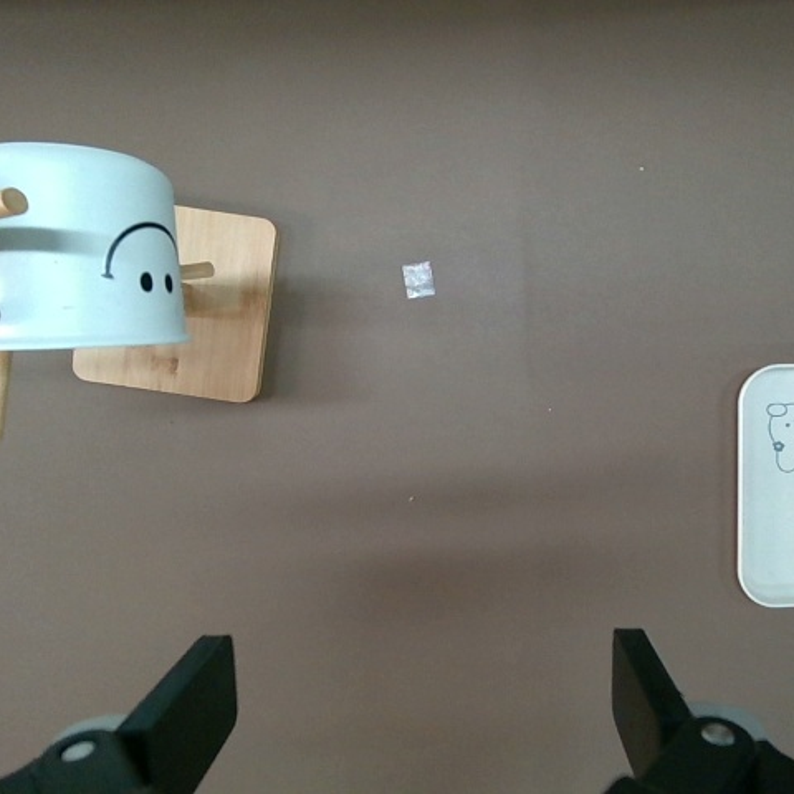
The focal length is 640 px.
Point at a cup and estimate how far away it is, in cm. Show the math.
Position in the image: (78, 272)
Edge pixels: (55, 144), (61, 348)
Apparent size = sqrt((61 - 55)^2 + (348 - 144)^2) = 204 px
True size ≈ 8.4 cm
Distance = focal length * true size / apparent size = 640 * 8.4 / 204 = 26.4 cm
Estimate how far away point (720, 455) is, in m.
0.57
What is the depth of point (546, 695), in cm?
58.5
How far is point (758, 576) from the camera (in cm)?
57.6
